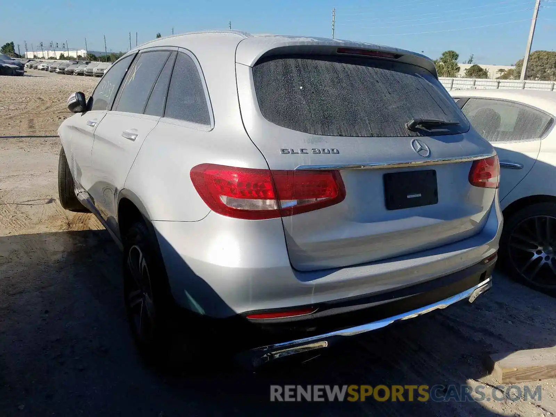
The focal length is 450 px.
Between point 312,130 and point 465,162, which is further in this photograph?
point 465,162

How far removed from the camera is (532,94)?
420 cm

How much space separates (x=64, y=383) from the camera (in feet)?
8.23

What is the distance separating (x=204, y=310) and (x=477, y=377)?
1766 mm

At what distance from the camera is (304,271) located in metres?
1.97

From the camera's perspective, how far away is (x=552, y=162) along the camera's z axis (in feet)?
12.1

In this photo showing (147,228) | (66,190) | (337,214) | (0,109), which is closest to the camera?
(337,214)

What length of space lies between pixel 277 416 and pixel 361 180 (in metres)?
1.31

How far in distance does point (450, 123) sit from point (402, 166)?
1.85 ft

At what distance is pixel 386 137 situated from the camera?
220cm

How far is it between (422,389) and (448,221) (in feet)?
3.26

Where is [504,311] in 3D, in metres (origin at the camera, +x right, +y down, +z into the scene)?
(1.74, 0.79, 3.48)

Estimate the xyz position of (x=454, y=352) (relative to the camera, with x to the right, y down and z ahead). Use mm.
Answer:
(1141, 934, 2926)

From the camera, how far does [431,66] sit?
277cm

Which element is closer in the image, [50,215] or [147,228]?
[147,228]

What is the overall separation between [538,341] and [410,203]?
1.72m

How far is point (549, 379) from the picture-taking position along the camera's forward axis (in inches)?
107

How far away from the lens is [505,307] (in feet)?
11.6

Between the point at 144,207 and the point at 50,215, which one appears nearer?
the point at 144,207

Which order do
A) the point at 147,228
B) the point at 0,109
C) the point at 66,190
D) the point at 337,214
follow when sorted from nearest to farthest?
1. the point at 337,214
2. the point at 147,228
3. the point at 66,190
4. the point at 0,109

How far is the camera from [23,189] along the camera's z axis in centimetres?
618

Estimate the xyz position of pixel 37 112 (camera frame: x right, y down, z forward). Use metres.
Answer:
(-7.94, -3.16, 14.89)

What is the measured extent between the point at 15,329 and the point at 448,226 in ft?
9.16
